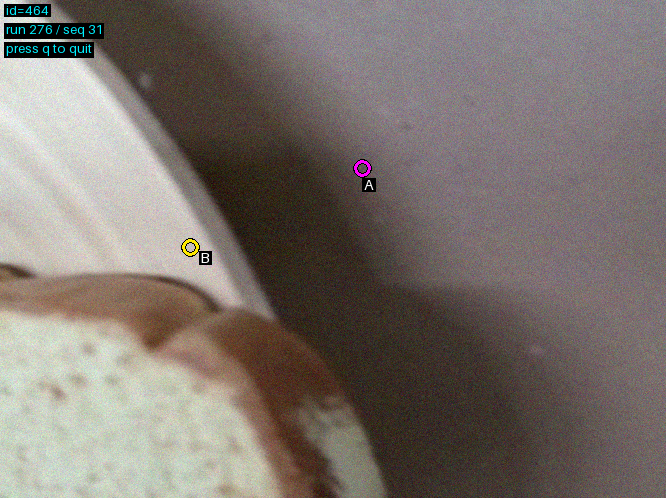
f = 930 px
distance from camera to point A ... 18.8 centimetres
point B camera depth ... 17.5 centimetres
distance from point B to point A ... 3.8 centimetres
